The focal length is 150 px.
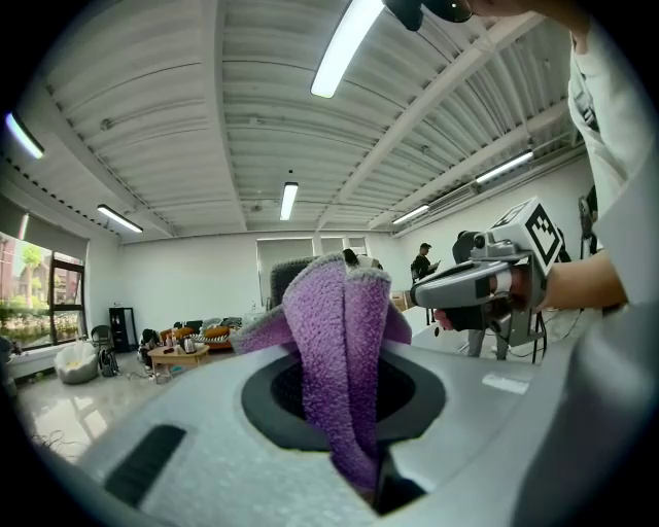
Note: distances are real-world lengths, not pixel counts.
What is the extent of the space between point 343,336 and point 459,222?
490.1cm

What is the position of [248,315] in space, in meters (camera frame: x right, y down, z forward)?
(-1.909, 1.254, 3.170)

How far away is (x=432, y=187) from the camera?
283.8 centimetres

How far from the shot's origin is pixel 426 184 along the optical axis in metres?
2.826

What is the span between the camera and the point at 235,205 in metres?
2.377

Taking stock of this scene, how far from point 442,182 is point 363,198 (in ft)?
5.620

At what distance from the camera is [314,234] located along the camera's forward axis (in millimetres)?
4425

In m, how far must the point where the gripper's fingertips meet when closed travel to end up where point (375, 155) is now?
2.369

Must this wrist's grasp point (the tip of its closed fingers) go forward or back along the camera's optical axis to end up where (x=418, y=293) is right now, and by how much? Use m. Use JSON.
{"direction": "forward", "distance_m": 0.036}

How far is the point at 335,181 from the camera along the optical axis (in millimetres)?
2595

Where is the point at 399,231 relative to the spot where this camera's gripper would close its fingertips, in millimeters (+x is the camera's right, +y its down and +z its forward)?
(2266, -1063, 4976)

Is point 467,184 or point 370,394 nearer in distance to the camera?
point 370,394

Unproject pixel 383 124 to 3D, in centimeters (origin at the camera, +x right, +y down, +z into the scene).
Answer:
(60.9, -164.6, 147.1)

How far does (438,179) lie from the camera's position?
2.573 m

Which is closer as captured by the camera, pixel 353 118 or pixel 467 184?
pixel 353 118

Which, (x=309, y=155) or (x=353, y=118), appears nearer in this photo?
(x=353, y=118)

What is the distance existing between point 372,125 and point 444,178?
2.019 metres

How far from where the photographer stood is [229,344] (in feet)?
8.312

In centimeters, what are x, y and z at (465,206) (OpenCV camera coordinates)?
(331.2, -134.8, 307.2)

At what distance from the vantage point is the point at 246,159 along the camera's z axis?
66.86 inches

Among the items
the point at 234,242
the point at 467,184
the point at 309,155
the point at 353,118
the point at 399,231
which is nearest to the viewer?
the point at 353,118

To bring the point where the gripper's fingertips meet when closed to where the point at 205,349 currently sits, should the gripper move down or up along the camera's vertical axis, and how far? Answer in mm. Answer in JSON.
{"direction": "down", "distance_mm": 1218}

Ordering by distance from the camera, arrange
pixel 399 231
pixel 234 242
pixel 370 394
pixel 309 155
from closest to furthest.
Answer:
pixel 370 394 < pixel 309 155 < pixel 234 242 < pixel 399 231

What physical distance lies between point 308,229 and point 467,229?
428.0 cm

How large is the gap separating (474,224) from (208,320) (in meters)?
6.654

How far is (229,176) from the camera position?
168.2 centimetres

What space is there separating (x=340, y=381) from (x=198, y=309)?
14.202 feet
